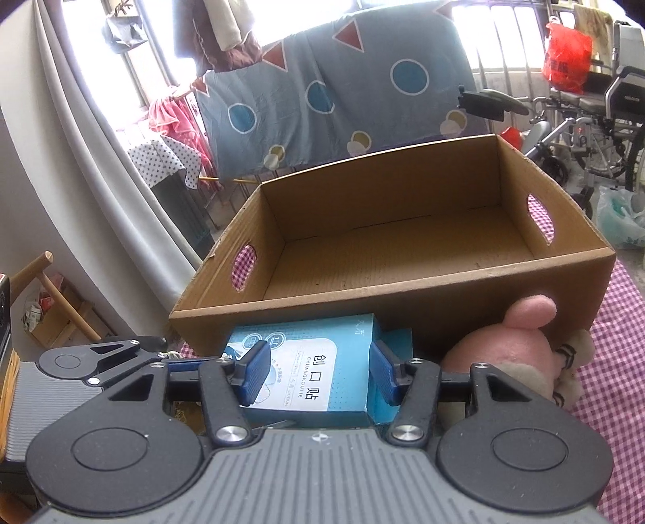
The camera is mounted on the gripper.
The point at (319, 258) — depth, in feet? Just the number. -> 1.4
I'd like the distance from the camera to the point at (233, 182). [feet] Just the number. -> 6.6
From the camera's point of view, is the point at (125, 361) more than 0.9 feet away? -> no
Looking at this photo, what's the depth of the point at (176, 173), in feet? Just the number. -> 4.6
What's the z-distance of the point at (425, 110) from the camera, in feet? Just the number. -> 4.6
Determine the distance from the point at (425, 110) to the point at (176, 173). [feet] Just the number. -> 4.5
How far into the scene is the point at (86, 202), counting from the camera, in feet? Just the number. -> 2.8
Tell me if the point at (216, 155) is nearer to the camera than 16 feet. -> yes
